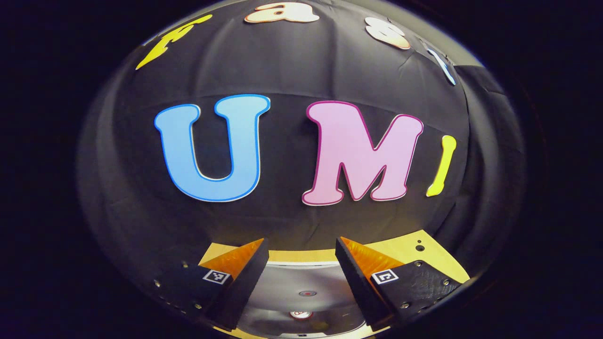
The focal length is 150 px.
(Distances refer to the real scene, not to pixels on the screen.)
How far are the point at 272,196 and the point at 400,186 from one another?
0.40 meters

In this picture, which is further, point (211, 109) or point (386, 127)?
point (386, 127)

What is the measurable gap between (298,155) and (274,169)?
0.07 m

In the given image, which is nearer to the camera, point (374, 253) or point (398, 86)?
point (374, 253)

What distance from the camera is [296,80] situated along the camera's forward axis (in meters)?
0.27

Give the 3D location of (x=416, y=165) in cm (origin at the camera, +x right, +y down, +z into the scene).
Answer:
(38.4, -3.5, 39.7)

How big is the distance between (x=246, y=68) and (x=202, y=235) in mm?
608

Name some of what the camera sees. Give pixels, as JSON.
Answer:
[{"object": "grey lid", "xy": [292, 287]}]

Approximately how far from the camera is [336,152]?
0.34 metres

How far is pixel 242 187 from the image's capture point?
352 millimetres

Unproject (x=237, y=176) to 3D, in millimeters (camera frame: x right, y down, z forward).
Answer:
(-153, 7, 337)

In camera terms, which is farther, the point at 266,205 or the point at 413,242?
the point at 413,242

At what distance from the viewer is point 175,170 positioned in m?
0.29

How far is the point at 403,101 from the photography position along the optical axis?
0.31 metres

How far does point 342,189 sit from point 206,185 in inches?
14.23

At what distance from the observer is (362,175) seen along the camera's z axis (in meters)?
0.38

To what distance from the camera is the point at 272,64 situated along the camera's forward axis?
0.24 metres

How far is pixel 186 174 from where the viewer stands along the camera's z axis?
12.06 inches
